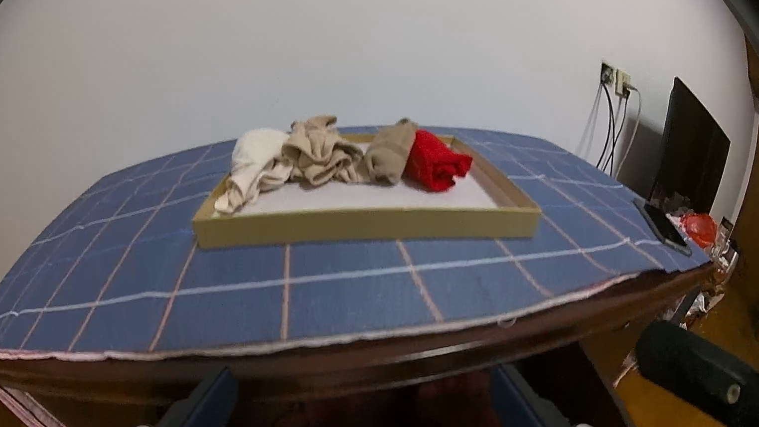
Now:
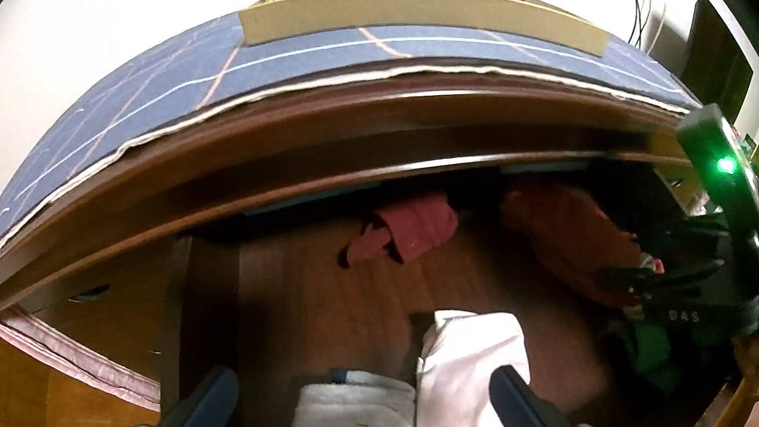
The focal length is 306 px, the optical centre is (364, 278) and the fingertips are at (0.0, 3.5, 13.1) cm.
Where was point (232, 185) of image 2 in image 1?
[181, 392]
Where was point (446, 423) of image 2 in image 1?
out of view
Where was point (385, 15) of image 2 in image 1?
[320, 234]
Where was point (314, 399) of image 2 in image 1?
out of view
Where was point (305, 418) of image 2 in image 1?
out of view
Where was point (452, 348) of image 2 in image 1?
out of view
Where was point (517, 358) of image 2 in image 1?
out of view
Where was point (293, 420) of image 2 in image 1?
out of view
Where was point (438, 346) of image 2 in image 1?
out of view
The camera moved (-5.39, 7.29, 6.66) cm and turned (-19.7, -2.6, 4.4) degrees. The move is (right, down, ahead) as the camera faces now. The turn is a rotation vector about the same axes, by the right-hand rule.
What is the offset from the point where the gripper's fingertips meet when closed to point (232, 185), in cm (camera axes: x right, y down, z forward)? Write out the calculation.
Match in image 1: (181, 392)
Lens distortion: too large to triangulate
Depth ≈ 14.0 cm
Right of the camera ≈ -6.6 cm
Down from the camera ≈ -4.7 cm
Offset = (right, down, depth) - fingertips = (-6.6, -4.7, 14.0) - (0.0, 3.5, 13.1) = (-6.6, -8.2, 0.9) cm
Between the fingers? no
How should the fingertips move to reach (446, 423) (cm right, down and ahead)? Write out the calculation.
Match in image 1: out of view, so can't triangulate
Depth ≈ 15.0 cm
Right of the camera ≈ 4.5 cm
Down from the camera ≈ 8.0 cm
Offset = (right, down, depth) - fingertips = (4.5, 8.0, 15.0) - (0.0, 3.5, 13.1) = (4.5, 4.5, 1.9) cm
Between the fingers? no
